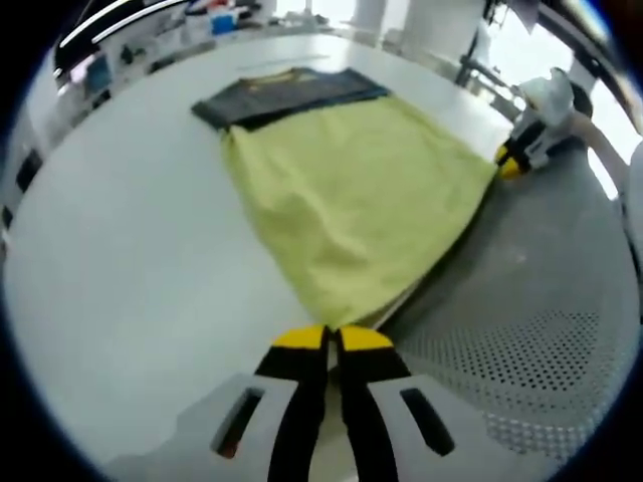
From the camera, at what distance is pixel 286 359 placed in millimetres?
76

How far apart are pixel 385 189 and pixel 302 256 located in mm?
106

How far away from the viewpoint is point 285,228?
0.16 meters

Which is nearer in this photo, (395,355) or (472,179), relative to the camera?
(395,355)

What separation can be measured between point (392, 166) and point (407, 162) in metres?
0.03

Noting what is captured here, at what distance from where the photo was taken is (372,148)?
232 mm

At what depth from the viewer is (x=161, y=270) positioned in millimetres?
133

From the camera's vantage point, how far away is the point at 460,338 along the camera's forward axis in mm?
138

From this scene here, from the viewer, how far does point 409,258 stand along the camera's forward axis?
6.43 inches

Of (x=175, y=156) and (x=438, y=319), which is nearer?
(x=438, y=319)

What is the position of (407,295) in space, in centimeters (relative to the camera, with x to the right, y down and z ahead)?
(5.8, 4.5, 14.9)

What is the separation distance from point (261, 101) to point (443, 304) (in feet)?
1.12

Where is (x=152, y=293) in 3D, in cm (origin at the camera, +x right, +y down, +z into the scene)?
(-14.1, 4.6, 12.2)

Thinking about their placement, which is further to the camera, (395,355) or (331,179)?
(331,179)

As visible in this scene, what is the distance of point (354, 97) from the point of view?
0.30m

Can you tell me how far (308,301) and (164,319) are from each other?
0.371 feet

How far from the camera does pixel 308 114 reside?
0.26 meters

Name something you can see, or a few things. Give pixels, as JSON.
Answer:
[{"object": "grey perforated template", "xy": [532, 330]}, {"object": "bench", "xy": [121, 251]}]
